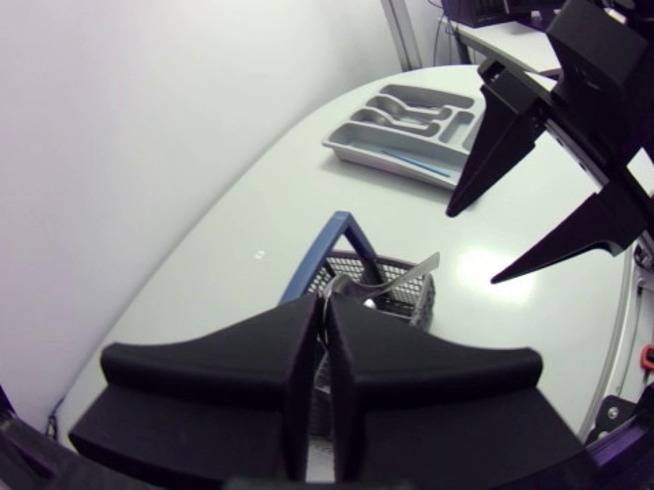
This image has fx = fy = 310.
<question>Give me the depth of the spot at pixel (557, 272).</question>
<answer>The spot at pixel (557, 272) sits about 0.356 m away.</answer>
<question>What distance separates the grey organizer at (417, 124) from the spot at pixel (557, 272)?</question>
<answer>Estimated: 0.466 m.</answer>
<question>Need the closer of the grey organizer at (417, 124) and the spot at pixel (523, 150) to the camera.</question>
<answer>The spot at pixel (523, 150), it seems.</answer>
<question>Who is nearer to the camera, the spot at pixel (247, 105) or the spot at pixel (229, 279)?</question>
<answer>The spot at pixel (229, 279) sits closer.</answer>
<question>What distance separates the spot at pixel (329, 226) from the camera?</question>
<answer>The depth is 0.277 m.</answer>
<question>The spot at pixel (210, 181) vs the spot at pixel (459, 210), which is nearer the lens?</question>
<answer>That's the spot at pixel (459, 210).</answer>
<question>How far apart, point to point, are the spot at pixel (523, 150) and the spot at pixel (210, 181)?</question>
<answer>About 0.755 m, straight-line.</answer>
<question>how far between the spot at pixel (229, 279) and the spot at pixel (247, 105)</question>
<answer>I get 0.478 m.</answer>
